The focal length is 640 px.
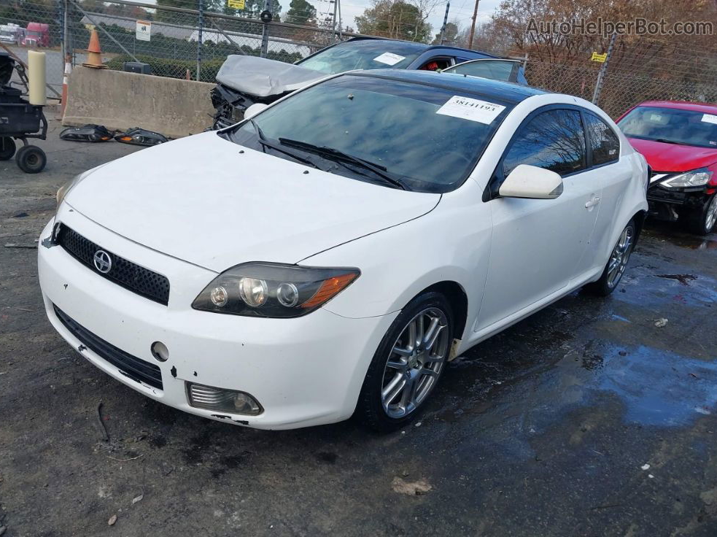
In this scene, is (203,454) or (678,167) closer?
(203,454)

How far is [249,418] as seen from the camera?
258 cm

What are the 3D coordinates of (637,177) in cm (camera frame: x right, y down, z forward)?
(226, -74, 519)

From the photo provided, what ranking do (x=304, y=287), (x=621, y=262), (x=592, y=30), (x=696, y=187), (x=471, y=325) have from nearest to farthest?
1. (x=304, y=287)
2. (x=471, y=325)
3. (x=621, y=262)
4. (x=696, y=187)
5. (x=592, y=30)

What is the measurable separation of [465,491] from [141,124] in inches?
356

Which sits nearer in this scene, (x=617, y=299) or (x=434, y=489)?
(x=434, y=489)

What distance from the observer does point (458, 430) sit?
10.6ft

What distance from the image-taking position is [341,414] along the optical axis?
8.95 feet

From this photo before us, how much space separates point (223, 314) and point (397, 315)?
2.42ft

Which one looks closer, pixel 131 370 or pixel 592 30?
pixel 131 370

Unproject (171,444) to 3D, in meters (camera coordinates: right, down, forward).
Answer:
(-0.82, 0.78, 2.85)

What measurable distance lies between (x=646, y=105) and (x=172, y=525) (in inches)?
362

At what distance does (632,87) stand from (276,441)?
52.7 ft

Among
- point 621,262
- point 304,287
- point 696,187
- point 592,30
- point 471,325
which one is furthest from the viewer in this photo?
point 592,30

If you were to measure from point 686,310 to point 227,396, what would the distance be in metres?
4.38

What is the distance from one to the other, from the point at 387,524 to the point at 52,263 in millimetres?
1884

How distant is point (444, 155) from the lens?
3.42 meters

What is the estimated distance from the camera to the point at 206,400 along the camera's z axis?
260 centimetres

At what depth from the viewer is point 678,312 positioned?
17.6ft

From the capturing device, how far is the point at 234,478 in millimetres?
2692

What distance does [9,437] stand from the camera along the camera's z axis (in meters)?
2.77

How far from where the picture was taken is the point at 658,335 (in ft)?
15.8

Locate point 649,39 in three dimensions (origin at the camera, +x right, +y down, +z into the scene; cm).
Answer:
(853, -670, 1876)
